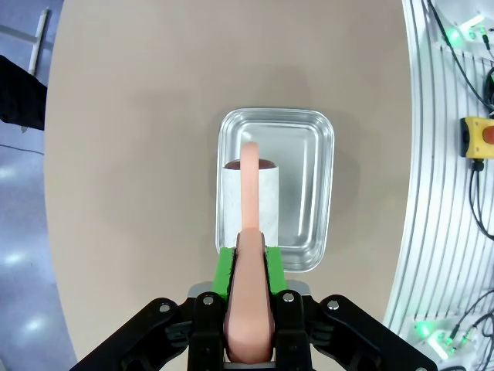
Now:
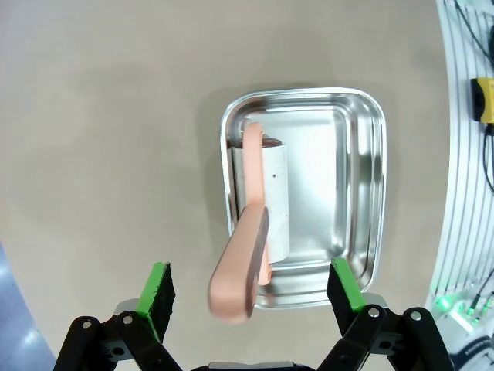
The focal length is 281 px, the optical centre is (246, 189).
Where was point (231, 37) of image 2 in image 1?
[240, 73]
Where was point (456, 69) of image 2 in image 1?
[446, 109]
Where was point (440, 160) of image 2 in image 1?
[400, 179]
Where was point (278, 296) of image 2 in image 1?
hidden
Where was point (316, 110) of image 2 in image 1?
[294, 127]
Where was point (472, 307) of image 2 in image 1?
[451, 337]
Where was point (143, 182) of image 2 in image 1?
[166, 168]
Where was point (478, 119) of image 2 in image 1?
[464, 155]
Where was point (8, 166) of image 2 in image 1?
[64, 143]
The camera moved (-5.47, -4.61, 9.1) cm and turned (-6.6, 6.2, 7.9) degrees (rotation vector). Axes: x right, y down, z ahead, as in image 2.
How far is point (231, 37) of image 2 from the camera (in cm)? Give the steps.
In image 1: (240, 73)
Lens distortion: too large to triangulate
Depth by eye: about 23.2 cm
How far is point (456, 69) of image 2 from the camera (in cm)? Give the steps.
In image 1: (446, 109)
Lens distortion: too large to triangulate
Depth by eye: about 36.5 cm
